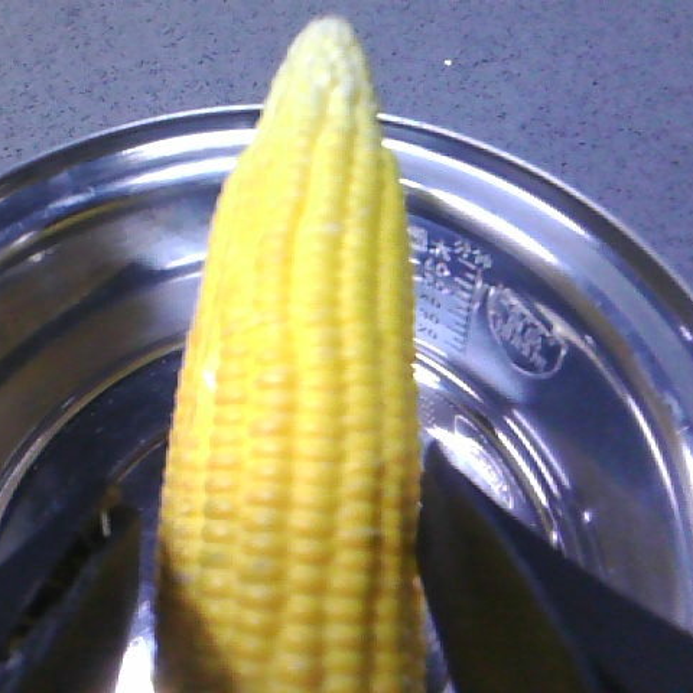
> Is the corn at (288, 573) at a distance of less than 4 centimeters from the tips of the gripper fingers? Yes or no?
Yes
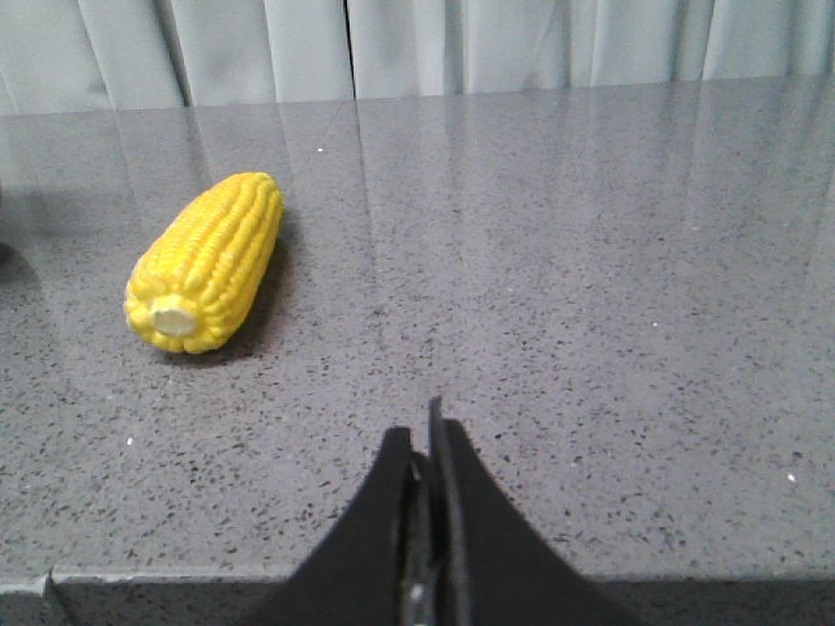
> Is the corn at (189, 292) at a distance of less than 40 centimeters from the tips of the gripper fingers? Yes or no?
Yes
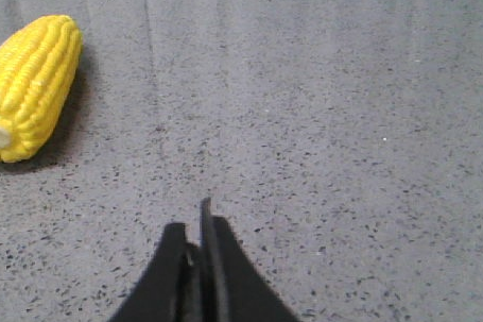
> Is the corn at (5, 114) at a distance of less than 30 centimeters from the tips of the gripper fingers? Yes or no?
Yes
